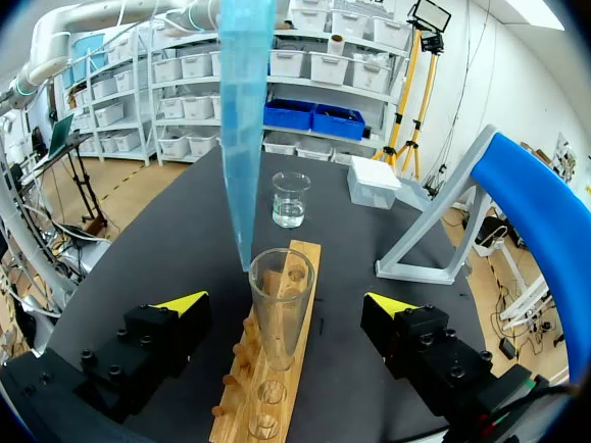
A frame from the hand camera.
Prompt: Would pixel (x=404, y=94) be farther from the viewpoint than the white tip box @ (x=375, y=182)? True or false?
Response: True.

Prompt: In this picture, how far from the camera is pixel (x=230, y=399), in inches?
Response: It's 6.1 in away.

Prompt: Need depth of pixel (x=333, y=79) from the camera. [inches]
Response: I'd estimate 51.9 in.

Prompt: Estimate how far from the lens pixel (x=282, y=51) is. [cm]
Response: It's about 126.7 cm away.

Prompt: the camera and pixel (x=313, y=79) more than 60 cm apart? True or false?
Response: True.

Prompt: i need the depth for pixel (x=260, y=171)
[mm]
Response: 547 mm, roughly.

